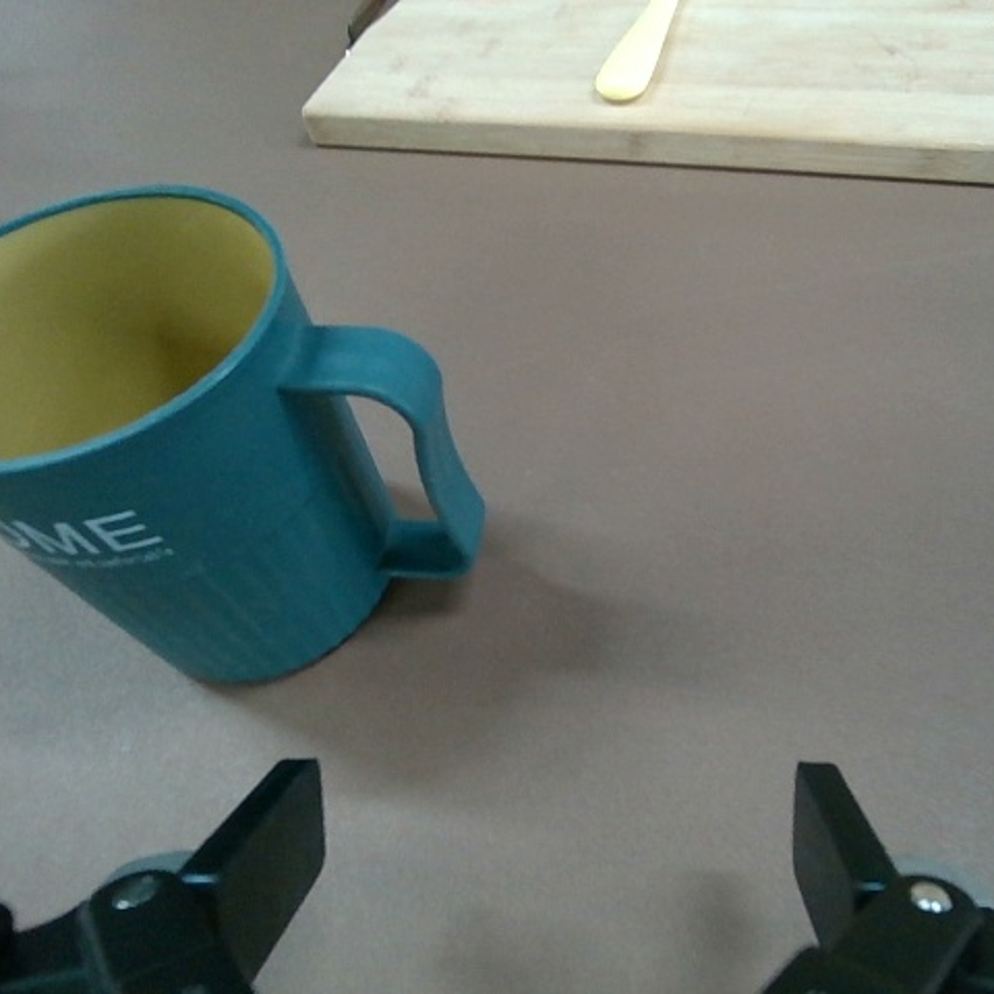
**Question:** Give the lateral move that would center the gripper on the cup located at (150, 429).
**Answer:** Left 7.0 centimeters.

